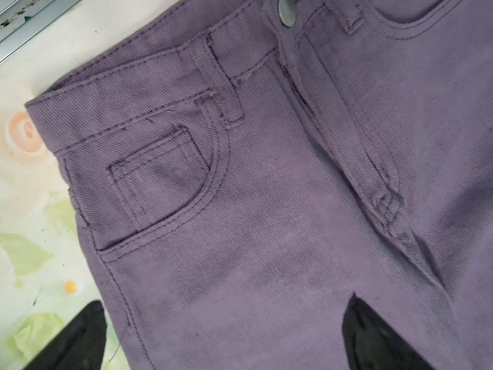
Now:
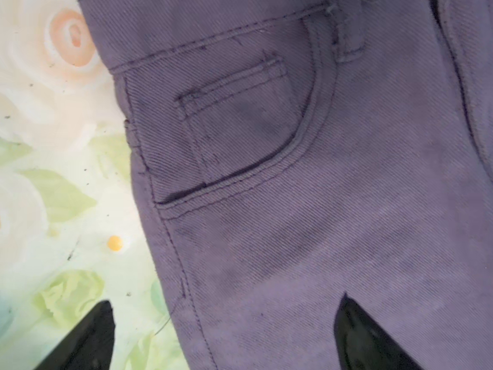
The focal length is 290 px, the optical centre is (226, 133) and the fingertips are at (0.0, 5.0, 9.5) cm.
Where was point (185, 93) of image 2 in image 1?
[113, 163]
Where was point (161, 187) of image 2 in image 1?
[100, 237]
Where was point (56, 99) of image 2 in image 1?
[16, 178]
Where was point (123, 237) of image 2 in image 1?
[77, 281]
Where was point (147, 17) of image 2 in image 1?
[77, 113]
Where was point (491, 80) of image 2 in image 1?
[346, 129]
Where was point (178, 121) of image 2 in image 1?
[109, 184]
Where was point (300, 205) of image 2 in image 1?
[215, 240]
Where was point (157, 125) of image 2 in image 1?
[93, 190]
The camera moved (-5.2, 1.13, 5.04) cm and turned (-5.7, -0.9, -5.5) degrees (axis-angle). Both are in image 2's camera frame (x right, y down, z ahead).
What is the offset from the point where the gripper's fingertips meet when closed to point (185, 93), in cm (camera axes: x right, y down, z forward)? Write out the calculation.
In image 1: (113, 163)
Lens distortion: small
Without the rotation = (113, 163) rotated by (5.7, 0.9, 5.5) degrees = (118, 123)
Shift in x = 118 - 185 = -67 px
Pixels from centre = 118 - 226 = -108 px
Depth = (focal length * move right - pixels from centre * move ahead) / shift = (290 * (-5.2) - (-108) * 5.04) / (-67) = (-1508 - (-544.32)) / (-67) = -963.68 / (-67) = 14.4 cm
Right of the camera = (x - centre x) * depth / focal length = (185 - 226) * 14.4 / 290 = -2.0 cm
Down from the camera = (y - centre y) * depth / focal length = (93 - 133) * 14.4 / 290 = -2.0 cm
From the fingertips = (right, down, depth) - fingertips = (-2.0, -2.0, 14.4) - (0.0, 5.0, 9.5) = (-2.0, -7.0, 4.9) cm
Between the fingers? no
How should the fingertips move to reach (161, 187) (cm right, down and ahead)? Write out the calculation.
In image 1: (100, 237)
Lens distortion: small
Without the rotation = (100, 237) rotated by (5.7, 0.9, 5.5) degrees = (101, 193)
Shift in x = 101 - 161 = -60 px
Pixels from centre = 101 - 226 = -125 px
Depth = (focal length * move right - pixels from centre * move ahead) / shift = (290 * (-5.2) - (-125) * 5.04) / (-60) = (-1508 - (-630)) / (-60) = -878 / (-60) = 14.6 cm
Right of the camera ≈ -3.3 cm
Down from the camera ≈ 2.5 cm
From the fingertips = (right, down, depth) - fingertips = (-3.3, 2.5, 14.6) - (0.0, 5.0, 9.5) = (-3.3, -2.5, 5.1) cm
Between the fingers? no
